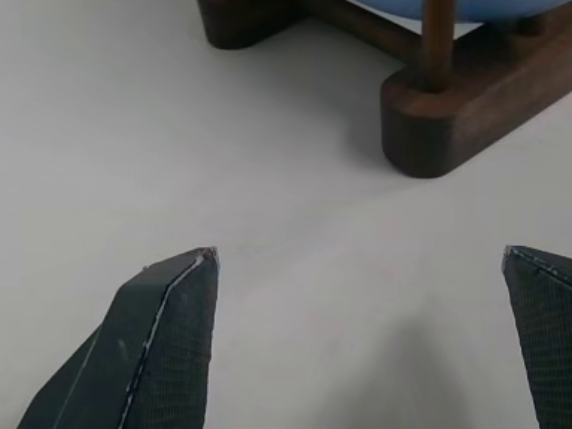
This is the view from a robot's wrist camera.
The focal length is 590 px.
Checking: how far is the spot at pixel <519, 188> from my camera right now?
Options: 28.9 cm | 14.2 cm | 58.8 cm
14.2 cm
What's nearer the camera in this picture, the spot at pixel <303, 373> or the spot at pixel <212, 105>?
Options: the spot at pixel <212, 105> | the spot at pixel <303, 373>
the spot at pixel <303, 373>
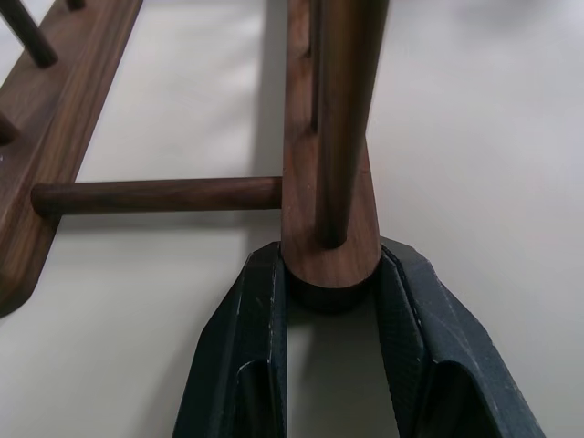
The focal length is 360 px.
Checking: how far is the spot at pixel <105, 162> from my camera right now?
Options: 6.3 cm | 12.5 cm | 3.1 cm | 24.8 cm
12.5 cm
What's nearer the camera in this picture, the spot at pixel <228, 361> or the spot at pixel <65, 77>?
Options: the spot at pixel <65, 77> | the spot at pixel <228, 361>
the spot at pixel <228, 361>
